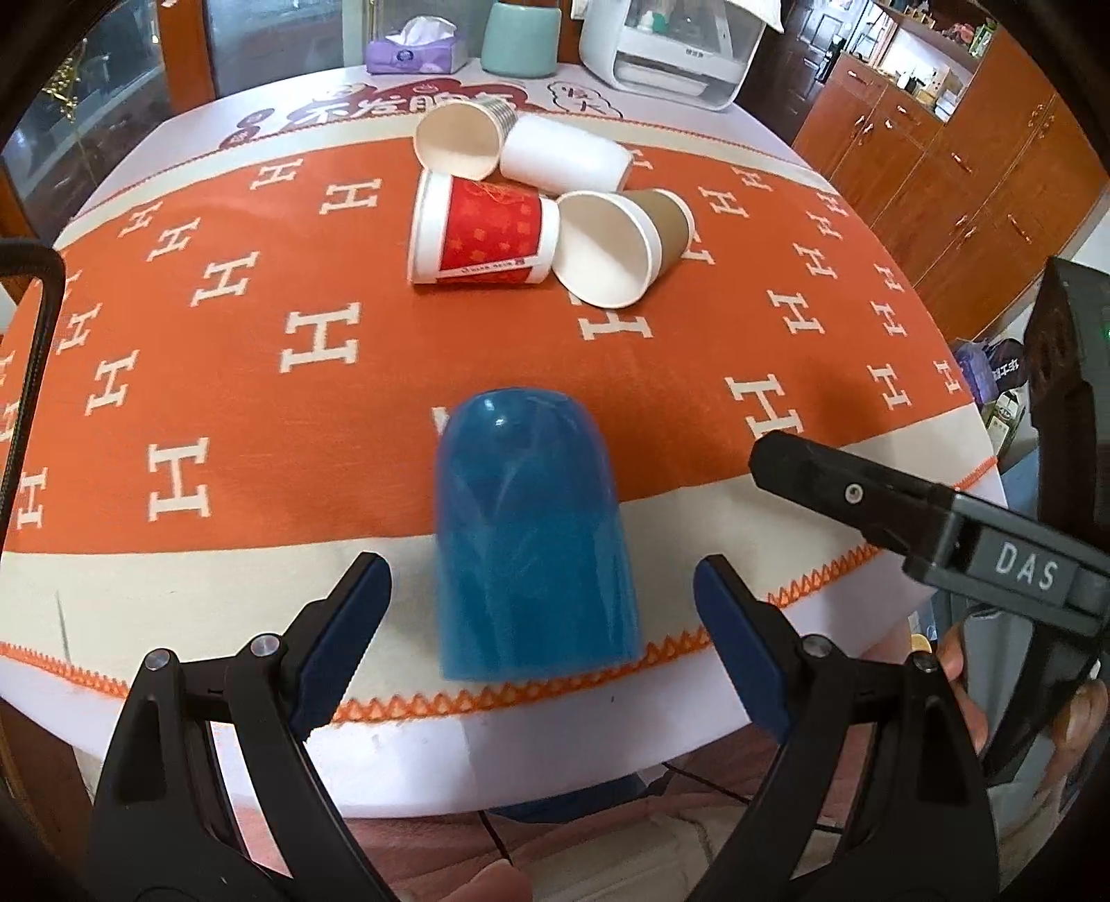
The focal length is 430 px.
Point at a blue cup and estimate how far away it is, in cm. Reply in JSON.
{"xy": [538, 596], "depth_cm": 14.0}
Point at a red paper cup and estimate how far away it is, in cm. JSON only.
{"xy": [472, 230], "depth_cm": 20.6}
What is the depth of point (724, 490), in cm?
22.2
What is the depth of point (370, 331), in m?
0.229
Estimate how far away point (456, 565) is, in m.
0.145
